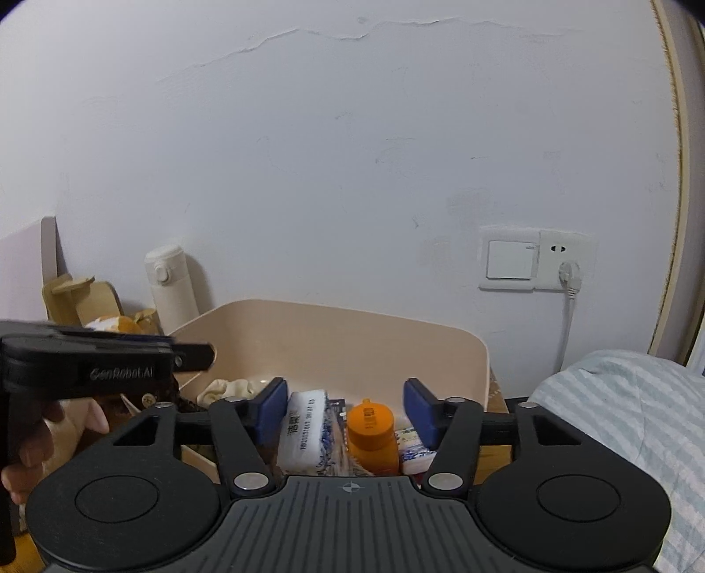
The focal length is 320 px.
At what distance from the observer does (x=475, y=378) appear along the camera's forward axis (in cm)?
26.3

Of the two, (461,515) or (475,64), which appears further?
(475,64)

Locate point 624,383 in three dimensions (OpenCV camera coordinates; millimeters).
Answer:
(334, 90, 293)

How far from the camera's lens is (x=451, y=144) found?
1.217 feet

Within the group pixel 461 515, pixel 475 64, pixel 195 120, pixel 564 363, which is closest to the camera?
pixel 461 515

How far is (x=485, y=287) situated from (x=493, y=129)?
0.725 ft

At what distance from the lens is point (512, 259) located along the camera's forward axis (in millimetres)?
417

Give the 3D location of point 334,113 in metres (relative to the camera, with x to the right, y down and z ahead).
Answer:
(-0.022, -0.252, 0.370)

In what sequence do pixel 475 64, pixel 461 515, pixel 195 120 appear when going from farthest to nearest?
pixel 195 120 → pixel 475 64 → pixel 461 515

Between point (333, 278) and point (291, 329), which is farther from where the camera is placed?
point (333, 278)

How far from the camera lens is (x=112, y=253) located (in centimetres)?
48.7

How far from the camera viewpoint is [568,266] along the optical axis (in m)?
0.398

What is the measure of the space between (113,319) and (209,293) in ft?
0.543

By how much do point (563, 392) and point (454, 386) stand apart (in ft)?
0.574

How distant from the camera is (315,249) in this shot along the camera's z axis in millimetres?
452

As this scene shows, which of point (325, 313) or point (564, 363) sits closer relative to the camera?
point (325, 313)

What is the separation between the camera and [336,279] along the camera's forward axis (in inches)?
18.38

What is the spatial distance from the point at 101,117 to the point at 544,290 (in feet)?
2.604

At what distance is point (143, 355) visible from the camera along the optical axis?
13.4 centimetres

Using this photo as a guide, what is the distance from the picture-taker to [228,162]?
1.342 feet

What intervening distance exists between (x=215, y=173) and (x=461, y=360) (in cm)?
40.3

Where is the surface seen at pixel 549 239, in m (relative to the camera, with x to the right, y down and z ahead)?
(0.281, -0.098, 0.399)

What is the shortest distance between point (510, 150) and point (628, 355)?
1.035 ft
